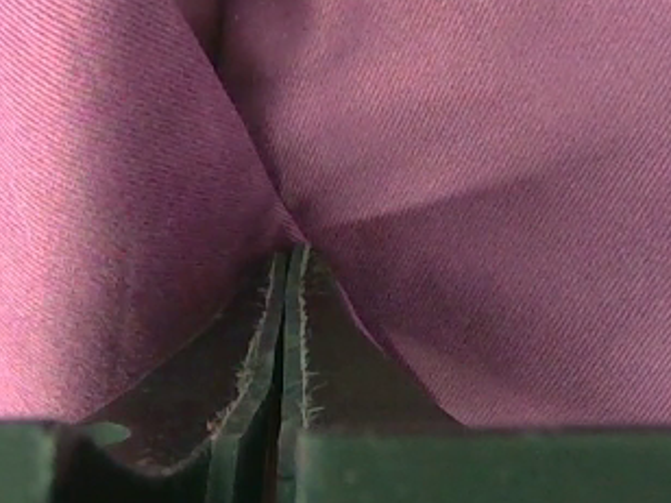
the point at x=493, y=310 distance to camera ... 14 cm
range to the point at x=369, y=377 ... 9 cm
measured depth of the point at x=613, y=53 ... 12 cm
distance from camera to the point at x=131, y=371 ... 12 cm
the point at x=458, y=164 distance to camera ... 13 cm
